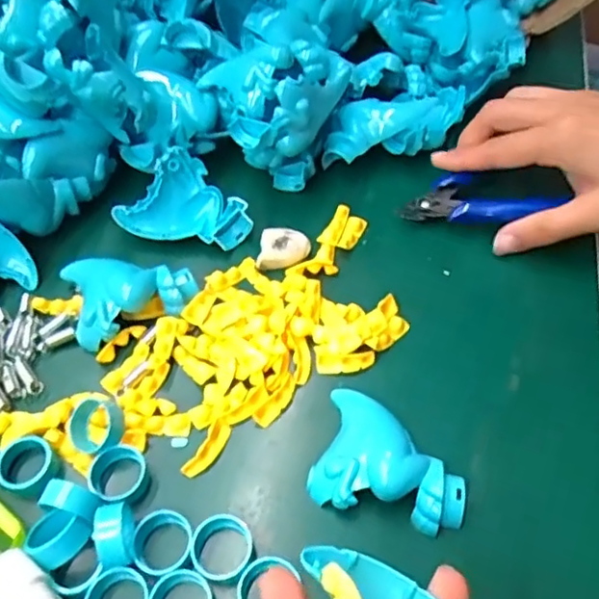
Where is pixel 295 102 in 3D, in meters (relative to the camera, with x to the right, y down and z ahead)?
(-0.002, -0.110, 0.332)

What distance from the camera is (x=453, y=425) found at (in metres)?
0.290

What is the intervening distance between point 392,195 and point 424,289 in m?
0.070

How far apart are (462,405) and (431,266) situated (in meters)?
0.087

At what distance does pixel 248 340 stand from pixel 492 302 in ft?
0.450

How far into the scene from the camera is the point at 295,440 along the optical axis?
28.7 centimetres

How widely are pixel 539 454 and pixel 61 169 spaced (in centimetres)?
30.9

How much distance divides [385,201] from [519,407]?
0.150 metres

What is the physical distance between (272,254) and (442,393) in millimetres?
121

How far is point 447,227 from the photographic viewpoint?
35.5 centimetres

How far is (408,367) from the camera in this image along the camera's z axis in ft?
1.015

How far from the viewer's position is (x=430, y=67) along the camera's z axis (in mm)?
418

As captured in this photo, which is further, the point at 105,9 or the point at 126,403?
the point at 105,9

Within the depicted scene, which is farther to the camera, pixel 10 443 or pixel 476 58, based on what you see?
pixel 476 58

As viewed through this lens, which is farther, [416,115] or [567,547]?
[416,115]

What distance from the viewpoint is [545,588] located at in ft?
0.824

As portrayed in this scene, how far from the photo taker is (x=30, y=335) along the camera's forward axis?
0.319 metres

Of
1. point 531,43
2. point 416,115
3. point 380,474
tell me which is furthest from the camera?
point 531,43

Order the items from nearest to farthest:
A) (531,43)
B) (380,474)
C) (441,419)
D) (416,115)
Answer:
(380,474) → (441,419) → (416,115) → (531,43)

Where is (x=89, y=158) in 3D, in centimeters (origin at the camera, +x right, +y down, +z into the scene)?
(-12.9, -8.7, 36.6)

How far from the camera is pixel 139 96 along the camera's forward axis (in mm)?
337

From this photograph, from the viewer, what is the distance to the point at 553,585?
0.251 meters

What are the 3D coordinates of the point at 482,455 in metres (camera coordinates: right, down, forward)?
(0.087, 0.074, 0.283)
